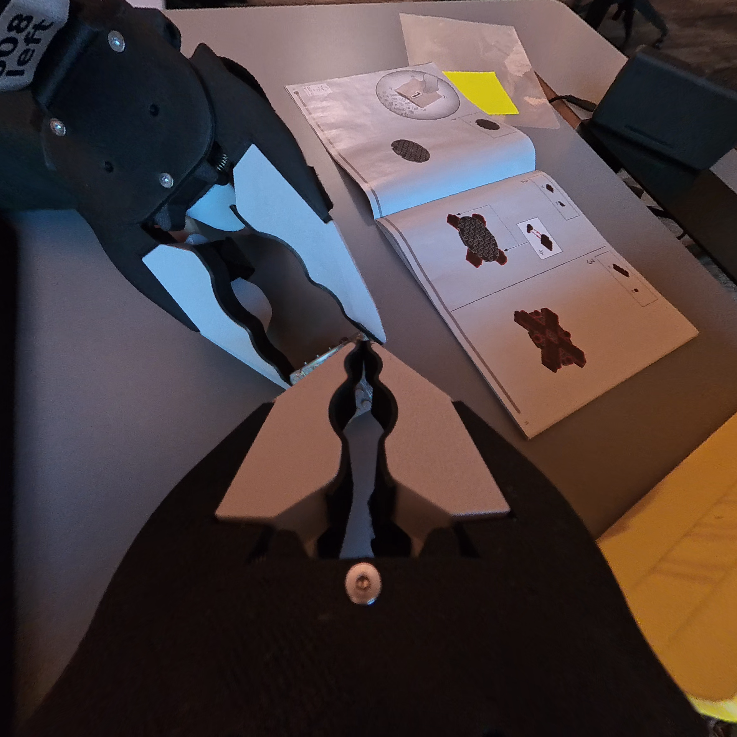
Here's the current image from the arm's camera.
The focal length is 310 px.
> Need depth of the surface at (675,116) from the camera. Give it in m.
0.300 m
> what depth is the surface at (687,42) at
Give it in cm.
220.2 cm
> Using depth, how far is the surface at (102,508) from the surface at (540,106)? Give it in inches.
20.3 in
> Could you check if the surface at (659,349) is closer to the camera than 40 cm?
Yes
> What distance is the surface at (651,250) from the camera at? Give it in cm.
26.7 cm
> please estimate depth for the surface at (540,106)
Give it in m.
0.340 m
